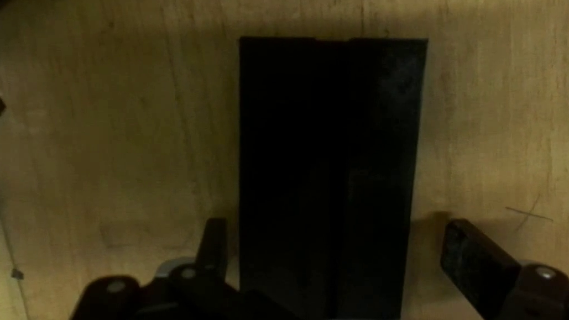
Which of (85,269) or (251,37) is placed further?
(85,269)

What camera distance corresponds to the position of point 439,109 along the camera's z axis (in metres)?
0.159

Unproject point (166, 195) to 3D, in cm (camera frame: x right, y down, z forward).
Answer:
(-4.7, 1.4, 15.9)

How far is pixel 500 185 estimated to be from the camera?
0.166 meters

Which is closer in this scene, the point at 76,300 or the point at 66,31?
the point at 66,31

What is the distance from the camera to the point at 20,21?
0.470 ft

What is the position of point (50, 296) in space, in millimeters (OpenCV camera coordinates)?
(-99, 58, 164)

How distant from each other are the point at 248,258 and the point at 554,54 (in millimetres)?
137

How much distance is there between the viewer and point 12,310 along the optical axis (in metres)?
0.164

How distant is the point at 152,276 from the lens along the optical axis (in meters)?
0.165

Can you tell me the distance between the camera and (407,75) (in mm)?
143

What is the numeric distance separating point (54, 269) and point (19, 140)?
55 millimetres

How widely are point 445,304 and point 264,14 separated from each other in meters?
0.140

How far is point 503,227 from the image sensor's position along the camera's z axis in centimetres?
17.0

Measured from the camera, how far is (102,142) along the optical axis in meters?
0.153

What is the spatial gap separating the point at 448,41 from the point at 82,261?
0.167 metres

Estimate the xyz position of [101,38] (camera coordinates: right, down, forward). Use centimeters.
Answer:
(-6.7, -4.4, 14.6)

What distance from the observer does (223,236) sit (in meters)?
0.138

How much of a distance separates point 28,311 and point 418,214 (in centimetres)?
16.9

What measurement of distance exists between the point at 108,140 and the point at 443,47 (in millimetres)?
130
